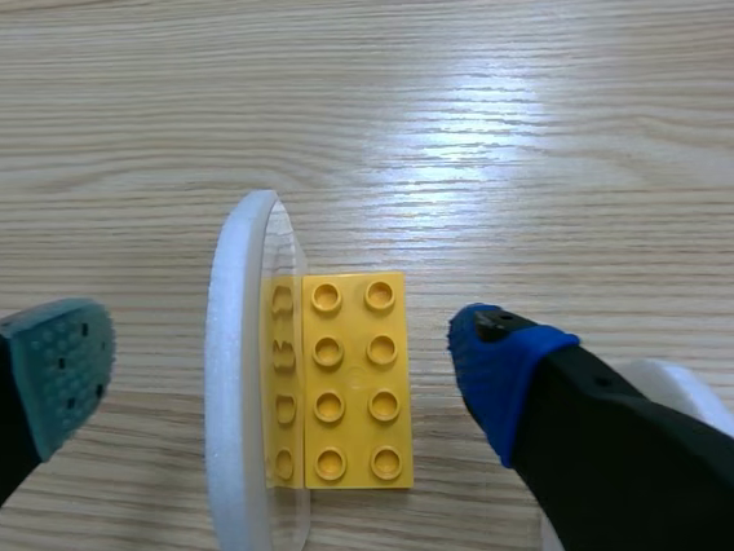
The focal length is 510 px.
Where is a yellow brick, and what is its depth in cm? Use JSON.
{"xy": [356, 367], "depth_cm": 15.5}
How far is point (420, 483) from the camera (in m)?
0.168
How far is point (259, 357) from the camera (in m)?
0.082
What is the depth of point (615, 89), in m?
0.182
